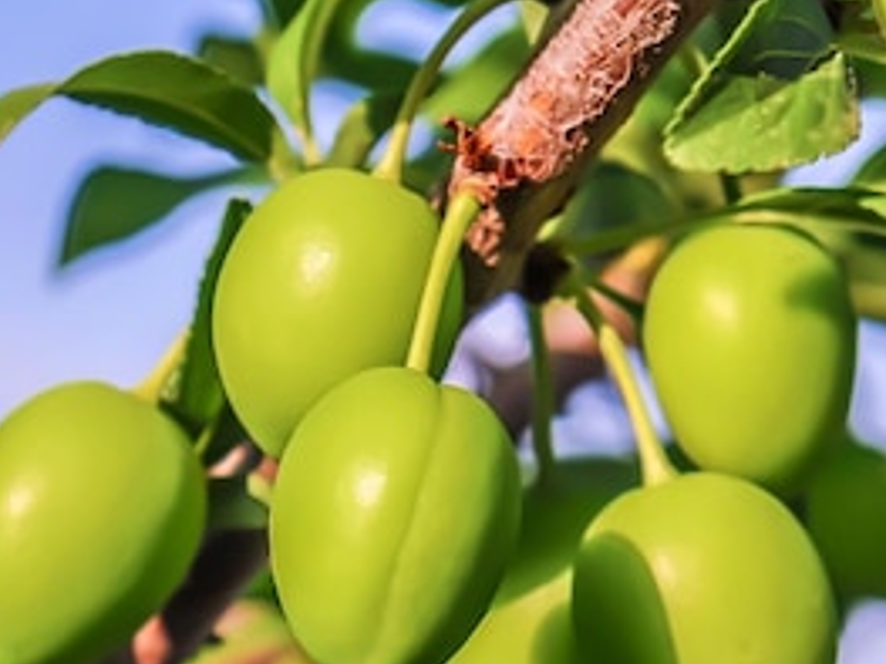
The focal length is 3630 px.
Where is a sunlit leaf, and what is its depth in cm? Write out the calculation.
Pixel: (156, 102)
Opposite edges: (1, 96), (277, 123)
Size in pixels = √((277 − 1)² + (123 − 96)²) = 277 px
True size ≈ 3.1 cm
Depth = focal length × true size ÷ size in pixels = 3630 × 3.1 ÷ 277 = 40.6 cm
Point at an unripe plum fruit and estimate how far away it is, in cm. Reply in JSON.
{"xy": [392, 524], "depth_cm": 34.2}
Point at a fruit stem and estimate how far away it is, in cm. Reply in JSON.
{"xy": [443, 62], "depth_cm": 39.0}
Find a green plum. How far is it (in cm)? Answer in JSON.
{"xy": [540, 638], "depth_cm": 38.7}
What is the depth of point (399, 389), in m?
0.347
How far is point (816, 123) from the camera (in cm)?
33.7
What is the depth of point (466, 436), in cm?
34.6
